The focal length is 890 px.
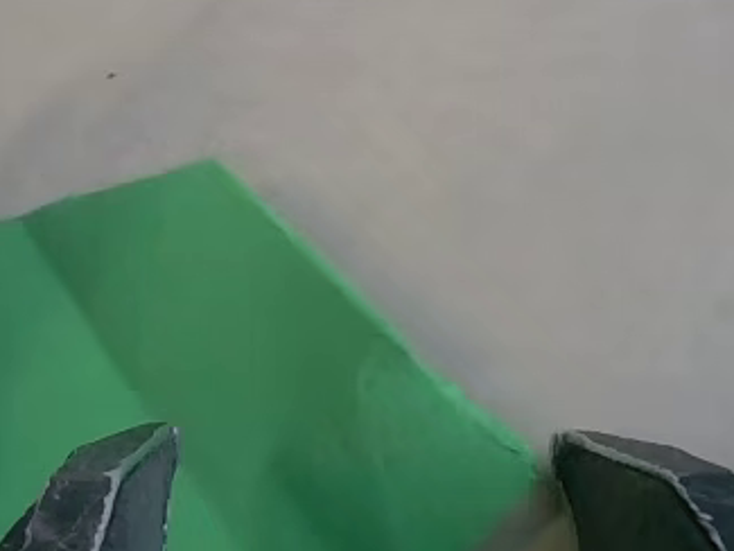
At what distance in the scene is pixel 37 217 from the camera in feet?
0.548

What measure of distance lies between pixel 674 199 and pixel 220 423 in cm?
6.9

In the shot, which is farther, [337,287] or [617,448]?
[337,287]

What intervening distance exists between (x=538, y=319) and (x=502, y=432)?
0.017 meters

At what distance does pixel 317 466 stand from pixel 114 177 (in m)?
0.079

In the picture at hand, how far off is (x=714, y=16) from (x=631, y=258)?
43 mm

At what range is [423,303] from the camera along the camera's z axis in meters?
0.123

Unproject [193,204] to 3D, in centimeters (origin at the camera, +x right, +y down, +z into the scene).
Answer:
(-3.0, -1.2, 15.1)

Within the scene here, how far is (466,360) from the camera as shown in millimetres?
116

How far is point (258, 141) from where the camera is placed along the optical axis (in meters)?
0.154

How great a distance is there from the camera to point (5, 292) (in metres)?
0.158

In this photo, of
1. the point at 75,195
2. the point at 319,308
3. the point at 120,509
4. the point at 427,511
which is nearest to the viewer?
the point at 120,509

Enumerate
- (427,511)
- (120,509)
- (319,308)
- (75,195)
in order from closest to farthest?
1. (120,509)
2. (427,511)
3. (319,308)
4. (75,195)

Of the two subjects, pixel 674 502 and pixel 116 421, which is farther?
pixel 116 421

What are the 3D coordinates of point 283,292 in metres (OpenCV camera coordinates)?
(-0.013, 0.003, 0.134)

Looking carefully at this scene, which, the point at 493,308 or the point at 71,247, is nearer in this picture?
the point at 493,308

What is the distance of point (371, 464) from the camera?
0.347 ft

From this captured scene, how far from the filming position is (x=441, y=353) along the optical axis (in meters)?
0.118

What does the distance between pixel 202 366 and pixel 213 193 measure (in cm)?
3.3

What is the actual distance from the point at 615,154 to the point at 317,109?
52 millimetres

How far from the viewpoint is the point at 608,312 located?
11.3 centimetres

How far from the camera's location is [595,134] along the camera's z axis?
129 mm

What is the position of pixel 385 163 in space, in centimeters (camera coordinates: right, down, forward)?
(0.3, -1.7, 14.0)
